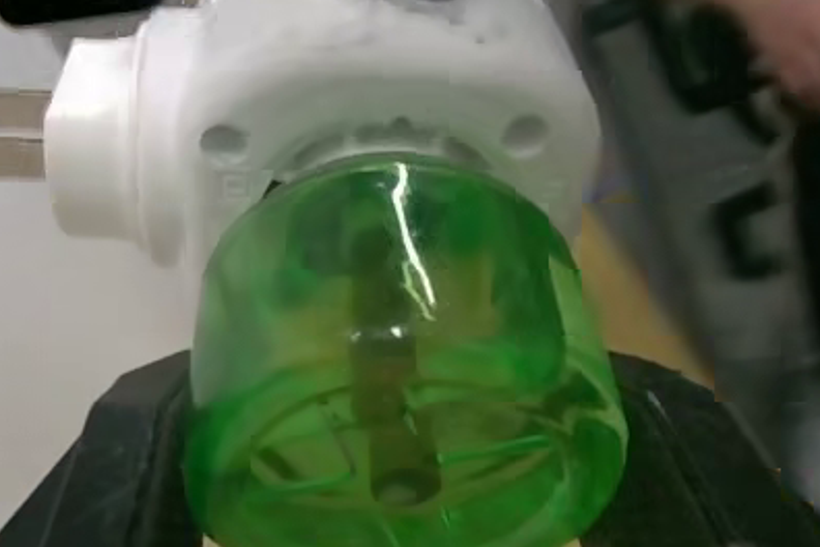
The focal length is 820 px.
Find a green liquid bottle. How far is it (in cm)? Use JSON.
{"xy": [406, 427], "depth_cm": 7.1}
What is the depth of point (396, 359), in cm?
6.8
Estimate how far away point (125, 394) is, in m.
0.081
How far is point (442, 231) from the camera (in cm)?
7.6
